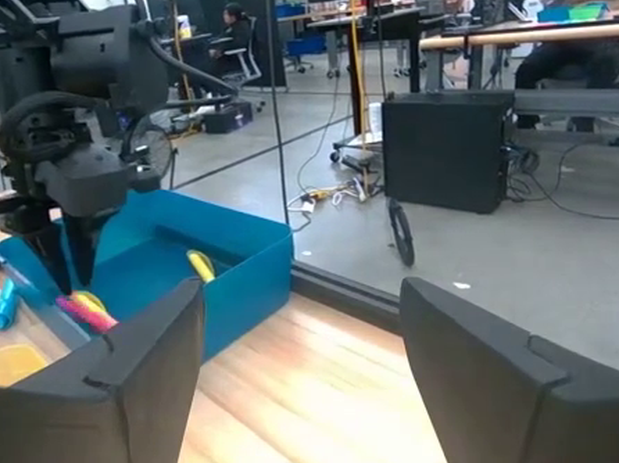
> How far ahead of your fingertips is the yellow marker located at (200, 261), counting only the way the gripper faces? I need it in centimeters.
about 32.7 centimeters
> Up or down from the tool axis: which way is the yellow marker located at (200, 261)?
down
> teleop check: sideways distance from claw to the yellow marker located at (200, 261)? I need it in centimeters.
left by 7.5 centimeters
